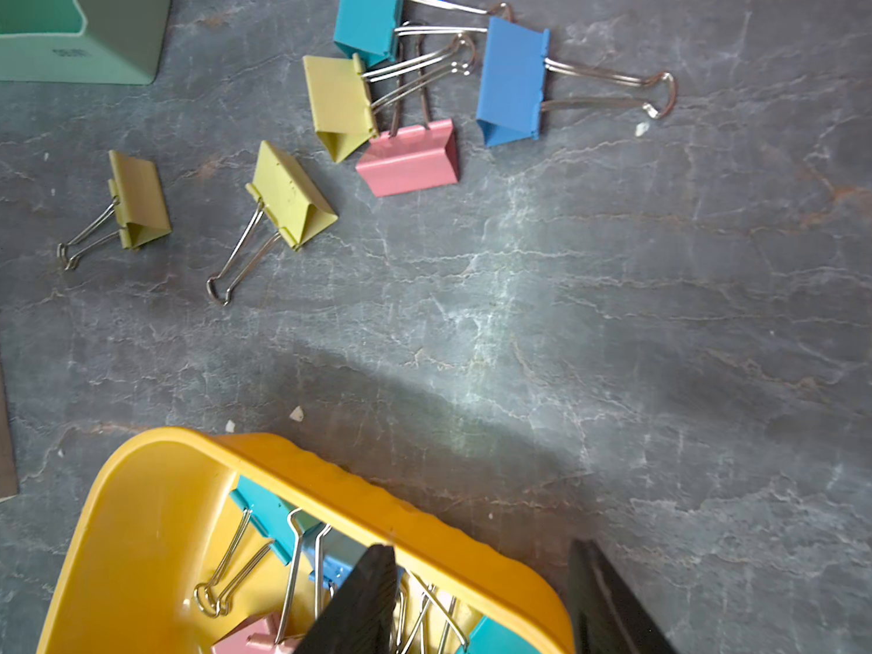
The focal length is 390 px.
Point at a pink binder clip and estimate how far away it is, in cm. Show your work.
Position in the image: (411, 159)
Edge pixels: (370, 144), (454, 129)
Size in the image = sqrt((454 - 370)^2 + (144 - 129)^2) = 85 px
Real size ≈ 4.9 cm
Distance = focal length * real size / size in the image = 390 * 4.9 / 85 = 22.5 cm
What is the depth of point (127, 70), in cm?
27.2
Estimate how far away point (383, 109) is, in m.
0.239
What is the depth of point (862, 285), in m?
0.175
